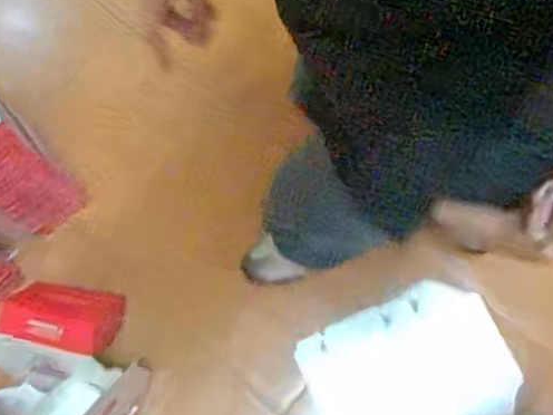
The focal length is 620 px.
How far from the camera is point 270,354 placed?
119.3 cm

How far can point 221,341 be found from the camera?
1.193 m

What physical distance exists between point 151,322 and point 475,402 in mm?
610

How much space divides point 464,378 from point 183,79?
782 mm

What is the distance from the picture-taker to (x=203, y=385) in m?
1.178

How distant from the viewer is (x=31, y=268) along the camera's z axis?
1.080 m

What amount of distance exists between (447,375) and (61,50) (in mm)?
915

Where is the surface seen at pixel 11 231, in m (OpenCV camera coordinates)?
(-0.503, 0.044, 1.202)

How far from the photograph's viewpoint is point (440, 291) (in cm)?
118.5

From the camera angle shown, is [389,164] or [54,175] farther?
[54,175]

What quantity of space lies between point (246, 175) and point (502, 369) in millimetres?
599

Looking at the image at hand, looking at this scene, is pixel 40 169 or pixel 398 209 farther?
pixel 40 169

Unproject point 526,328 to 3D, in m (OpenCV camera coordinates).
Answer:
(0.479, 0.229, 1.187)

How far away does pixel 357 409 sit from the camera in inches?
45.48

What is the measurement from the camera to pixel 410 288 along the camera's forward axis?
1194 millimetres

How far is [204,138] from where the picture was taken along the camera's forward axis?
3.979 ft

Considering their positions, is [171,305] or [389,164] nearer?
[389,164]

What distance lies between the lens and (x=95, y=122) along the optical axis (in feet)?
3.754

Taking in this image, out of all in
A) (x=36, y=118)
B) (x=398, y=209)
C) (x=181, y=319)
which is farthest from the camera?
(x=181, y=319)

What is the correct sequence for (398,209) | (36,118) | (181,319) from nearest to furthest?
(398,209)
(36,118)
(181,319)

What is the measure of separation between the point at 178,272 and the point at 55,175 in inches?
11.30

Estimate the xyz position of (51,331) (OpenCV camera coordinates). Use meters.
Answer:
(-0.397, 0.218, 1.129)

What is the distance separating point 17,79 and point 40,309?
1.341ft
